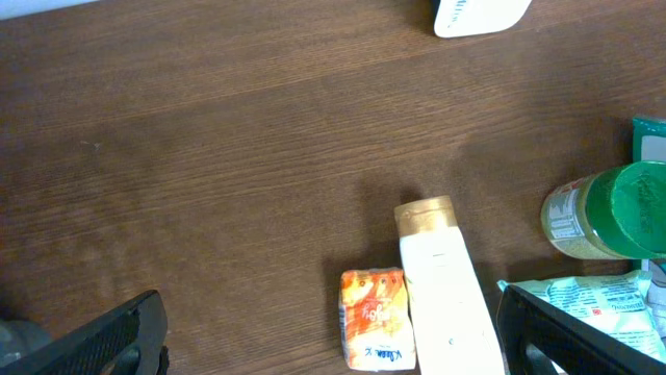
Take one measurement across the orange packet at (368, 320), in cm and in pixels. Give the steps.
Actual size ≈ 5.4 cm
Opposite edges: (340, 323), (408, 317)
Size in the image = √((408 − 340)² + (323 − 317)²) = 68 px
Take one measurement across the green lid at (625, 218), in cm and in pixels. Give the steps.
Actual size ≈ 6.2 cm
Opposite edges: (625, 166), (625, 255)
Size in the image = 255 − 166 = 89 px
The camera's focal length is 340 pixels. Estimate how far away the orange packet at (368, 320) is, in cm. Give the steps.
Distance from the camera = focal length × actual size / size in the image = 340 × 5.4 / 68 = 27.0 cm
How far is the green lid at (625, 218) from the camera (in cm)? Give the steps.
Distance from the camera = focal length × actual size / size in the image = 340 × 6.2 / 89 = 23.7 cm
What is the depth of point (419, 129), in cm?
32.9
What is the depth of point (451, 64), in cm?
34.4
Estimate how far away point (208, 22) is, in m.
0.359
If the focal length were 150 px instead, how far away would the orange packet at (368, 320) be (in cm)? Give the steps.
Distance from the camera = focal length × actual size / size in the image = 150 × 5.4 / 68 = 11.9 cm
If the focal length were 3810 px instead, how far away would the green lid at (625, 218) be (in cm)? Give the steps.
Distance from the camera = focal length × actual size / size in the image = 3810 × 6.2 / 89 = 265.4 cm
